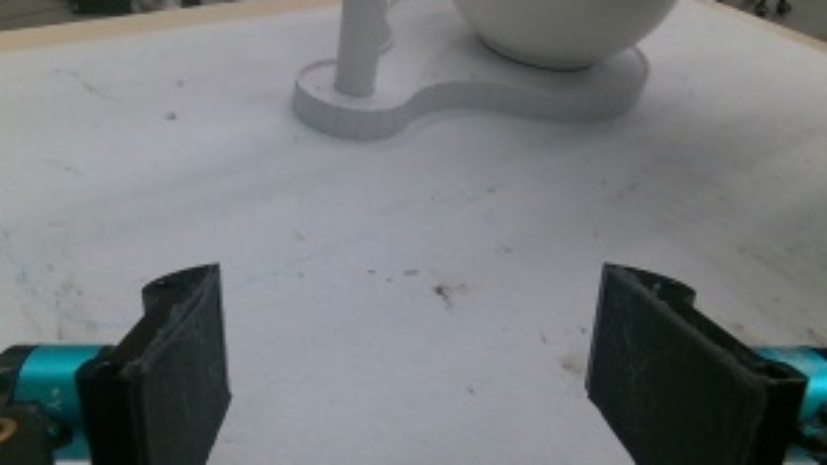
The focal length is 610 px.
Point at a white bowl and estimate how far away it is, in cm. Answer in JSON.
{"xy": [549, 15], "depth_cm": 30.7}
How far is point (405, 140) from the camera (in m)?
0.294
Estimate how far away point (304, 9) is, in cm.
40.3
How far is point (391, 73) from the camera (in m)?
0.318
